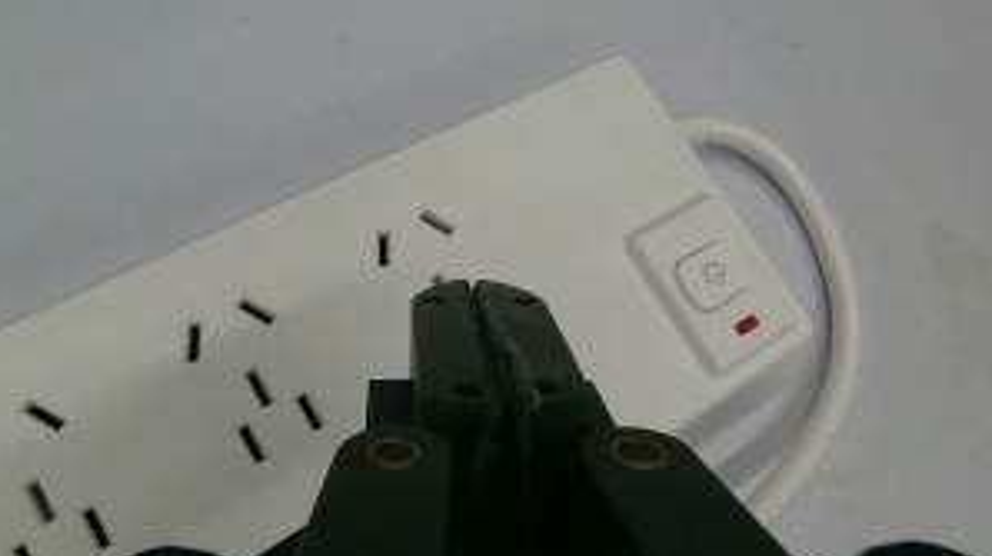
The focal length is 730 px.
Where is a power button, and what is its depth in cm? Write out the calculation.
Location: (714, 271)
Opposite edges: (702, 252), (729, 297)
Span in the image = sqrt((729 - 702)**2 + (297 - 252)**2) = 52 px
Actual span ~ 1.2 cm
Distance = focal length * actual span / span in the image = 730 * 1.2 / 52 = 16.8 cm
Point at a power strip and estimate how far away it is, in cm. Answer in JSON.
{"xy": [124, 427], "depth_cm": 13.7}
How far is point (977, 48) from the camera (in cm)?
24.3
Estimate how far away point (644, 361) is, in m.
0.161
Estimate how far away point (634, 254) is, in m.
0.167
